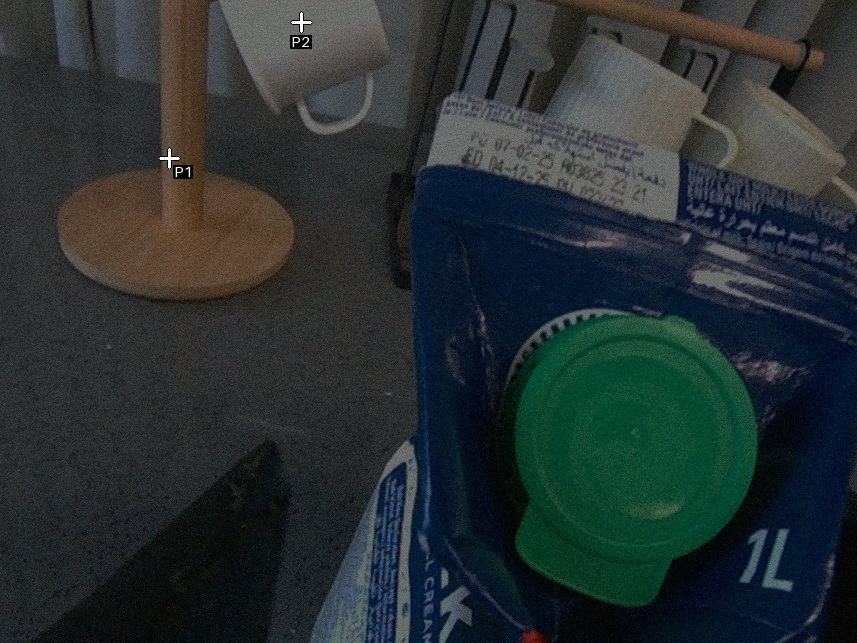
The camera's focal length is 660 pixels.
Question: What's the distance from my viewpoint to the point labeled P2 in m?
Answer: 0.306 m.

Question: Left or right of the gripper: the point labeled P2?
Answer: Left.

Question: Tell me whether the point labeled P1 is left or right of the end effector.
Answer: Left.

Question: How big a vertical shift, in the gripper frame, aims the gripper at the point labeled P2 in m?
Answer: 0.035 m up.

